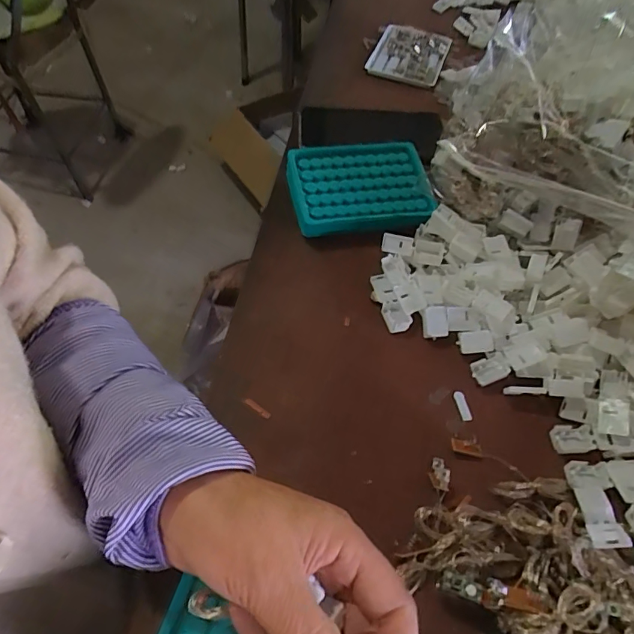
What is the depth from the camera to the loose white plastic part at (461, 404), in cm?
34.9
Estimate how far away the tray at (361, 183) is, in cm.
44.8
